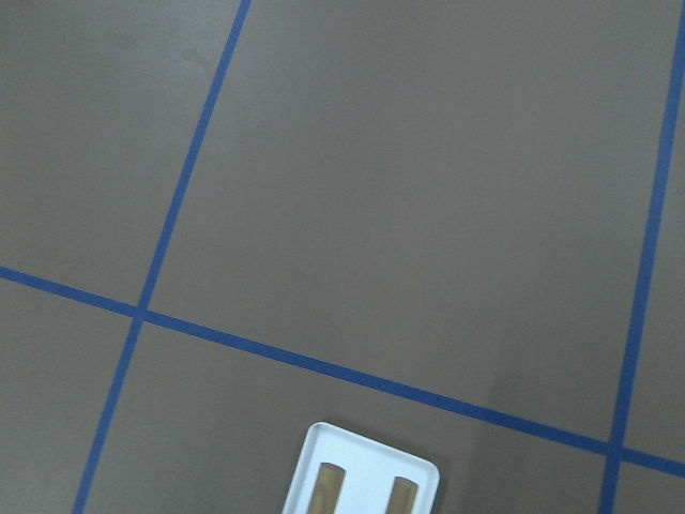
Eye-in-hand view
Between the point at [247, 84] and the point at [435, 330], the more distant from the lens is the point at [247, 84].
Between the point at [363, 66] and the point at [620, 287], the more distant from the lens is the point at [363, 66].
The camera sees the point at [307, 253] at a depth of 43.4 centimetres.
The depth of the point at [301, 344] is 41.9 centimetres.
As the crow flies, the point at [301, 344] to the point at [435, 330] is 11.2 centimetres.
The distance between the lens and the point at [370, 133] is 44.8 centimetres.
